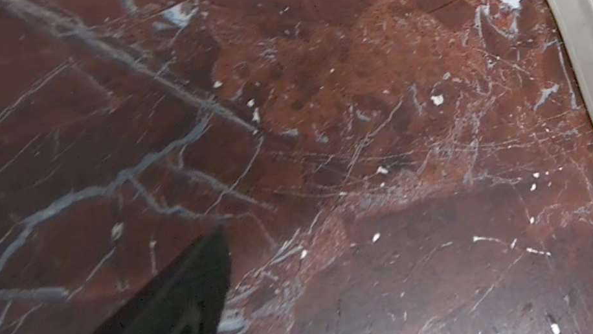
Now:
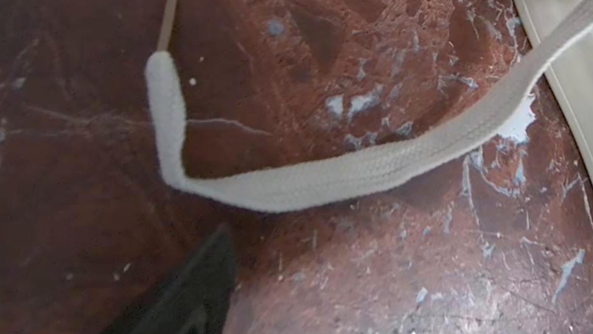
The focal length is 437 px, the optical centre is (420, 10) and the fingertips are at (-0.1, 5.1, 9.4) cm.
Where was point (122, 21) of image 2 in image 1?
out of view
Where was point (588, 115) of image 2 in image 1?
out of view
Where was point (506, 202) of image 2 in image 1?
[504, 40]
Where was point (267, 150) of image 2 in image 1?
out of view
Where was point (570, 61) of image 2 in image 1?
out of view
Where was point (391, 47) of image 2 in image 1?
out of view
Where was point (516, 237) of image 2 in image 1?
[510, 63]
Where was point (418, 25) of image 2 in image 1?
out of view
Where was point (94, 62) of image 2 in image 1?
out of view
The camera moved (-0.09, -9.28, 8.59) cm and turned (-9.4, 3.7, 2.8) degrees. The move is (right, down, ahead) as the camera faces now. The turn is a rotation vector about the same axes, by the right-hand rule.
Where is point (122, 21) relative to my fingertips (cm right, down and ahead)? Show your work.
In image 1: out of view, so can't triangulate
Estimated depth ≈ 12.2 cm
Right of the camera = (x - centre x) · depth / focal length = (122 - 420) · 12.2 / 437 = -8.3 cm
Down from the camera = (y - centre y) · depth / focal length = (21 - 10) · 12.2 / 437 = 0.3 cm
From the fingertips = (right, down, depth) - fingertips = (-8.3, 0.3, 12.2) - (-0.1, 5.1, 9.4) = (-8.2, -4.8, 2.8) cm
Between the fingers? no
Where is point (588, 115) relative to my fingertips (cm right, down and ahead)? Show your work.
In image 1: out of view, so can't triangulate
Estimated depth ≈ 16.4 cm
Right of the camera ≈ 6.3 cm
Down from the camera ≈ 3.6 cm
From the fingertips = (right, down, depth) - fingertips = (6.3, 3.6, 16.4) - (-0.1, 5.1, 9.4) = (6.4, -1.5, 7.0) cm
Between the fingers? no
